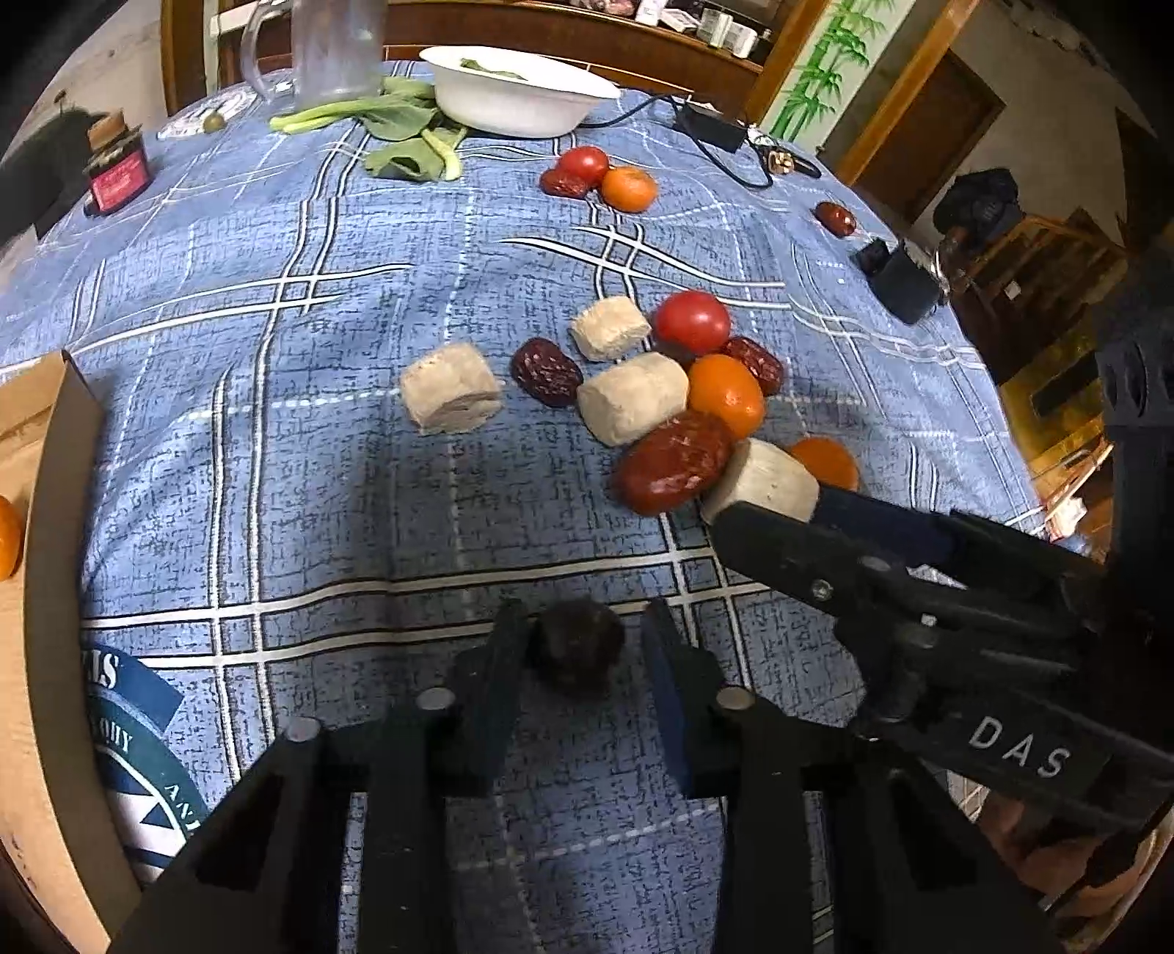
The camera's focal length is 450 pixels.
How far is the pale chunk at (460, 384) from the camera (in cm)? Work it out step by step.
Actual span: about 2.8 cm
Opposite edges: (409, 413), (490, 369)
Span in the image = sqrt((490 - 409)^2 + (413 - 369)^2) = 92 px
Depth = focal length * actual span / span in the image = 450 * 2.8 / 92 = 13.7 cm
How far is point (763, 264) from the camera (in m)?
0.225
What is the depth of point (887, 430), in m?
0.192
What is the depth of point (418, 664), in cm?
11.4
